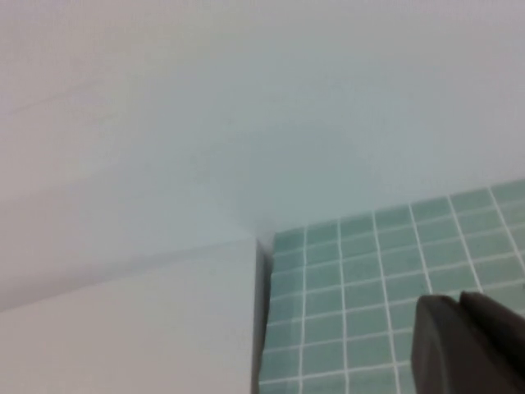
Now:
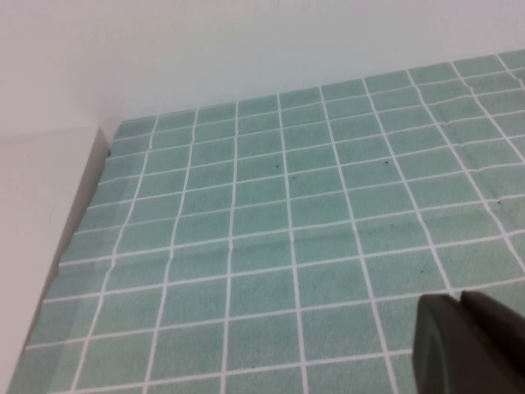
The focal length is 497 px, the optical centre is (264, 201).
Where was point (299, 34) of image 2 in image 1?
[426, 157]
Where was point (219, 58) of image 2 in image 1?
[355, 181]
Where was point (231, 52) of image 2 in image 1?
[366, 175]
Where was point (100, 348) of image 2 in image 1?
out of view
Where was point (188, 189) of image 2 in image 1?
[347, 308]
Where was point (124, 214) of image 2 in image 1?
[298, 333]
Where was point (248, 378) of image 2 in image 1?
out of view
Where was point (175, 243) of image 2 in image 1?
[348, 366]
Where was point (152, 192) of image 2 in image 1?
[317, 311]
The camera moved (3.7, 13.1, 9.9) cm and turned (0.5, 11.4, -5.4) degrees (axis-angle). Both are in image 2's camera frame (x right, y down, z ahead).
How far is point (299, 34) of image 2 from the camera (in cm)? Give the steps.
In image 1: (426, 157)
Lens distortion: small
Without the rotation = (426, 157) rotated by (-0.5, -11.4, 5.4) degrees = (325, 173)
Parallax in y = 173 − 34 = 139 px
Pixels from centre = 173 − 201 = -28 px
Depth = (focal length × move down − pixels from centre × move ahead) / parallax = (497 × 13.1 − (-28) × 9.9) / 139 = (6510.7 − (-277.2)) / 139 = 6787.9 / 139 = 48.8 cm
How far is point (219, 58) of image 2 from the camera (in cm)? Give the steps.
In image 1: (355, 181)
Lens distortion: small
Without the rotation = (355, 181) rotated by (-0.5, -11.4, 5.4) degrees = (256, 190)
Parallax in y = 190 − 58 = 132 px
Pixels from centre = 190 − 201 = -11 px
Depth = (focal length × move down − pixels from centre × move ahead) / parallax = (497 × 13.1 − (-11) × 9.9) / 132 = (6510.7 − (-108.9)) / 132 = 6619.6 / 132 = 50.1 cm
